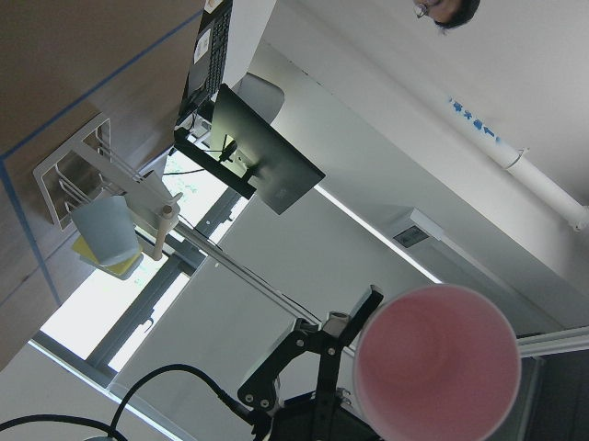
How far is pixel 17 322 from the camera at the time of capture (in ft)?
3.011

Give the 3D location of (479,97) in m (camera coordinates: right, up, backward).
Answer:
(1.142, 0.778, -2.652)

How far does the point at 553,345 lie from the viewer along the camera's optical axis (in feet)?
2.783

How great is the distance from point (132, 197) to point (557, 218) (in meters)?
2.645

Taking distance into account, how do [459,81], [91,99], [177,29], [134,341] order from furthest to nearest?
[459,81], [134,341], [177,29], [91,99]

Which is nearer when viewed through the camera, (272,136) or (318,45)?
(272,136)

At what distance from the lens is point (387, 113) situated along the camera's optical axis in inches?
94.15

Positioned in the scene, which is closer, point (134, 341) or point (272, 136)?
point (272, 136)

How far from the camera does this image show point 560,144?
2.615 m

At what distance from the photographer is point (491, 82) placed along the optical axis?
2543mm

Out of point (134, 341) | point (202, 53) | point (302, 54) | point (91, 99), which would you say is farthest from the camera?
point (134, 341)

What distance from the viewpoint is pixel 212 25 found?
0.886m

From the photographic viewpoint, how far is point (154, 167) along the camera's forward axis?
106.0 centimetres

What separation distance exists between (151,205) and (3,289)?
361 millimetres

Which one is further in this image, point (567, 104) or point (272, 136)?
point (567, 104)

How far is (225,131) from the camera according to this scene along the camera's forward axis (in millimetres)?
1132

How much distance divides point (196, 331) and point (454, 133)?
73.77 inches

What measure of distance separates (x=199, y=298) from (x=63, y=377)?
0.767 metres

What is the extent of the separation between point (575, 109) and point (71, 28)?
8.925ft

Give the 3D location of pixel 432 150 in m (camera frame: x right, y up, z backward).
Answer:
(0.773, 0.411, -2.413)

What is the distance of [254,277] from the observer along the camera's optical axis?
1.363 m

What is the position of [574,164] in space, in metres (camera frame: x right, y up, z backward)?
(1.744, 0.363, -2.658)

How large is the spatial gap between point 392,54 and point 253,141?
5.353 ft
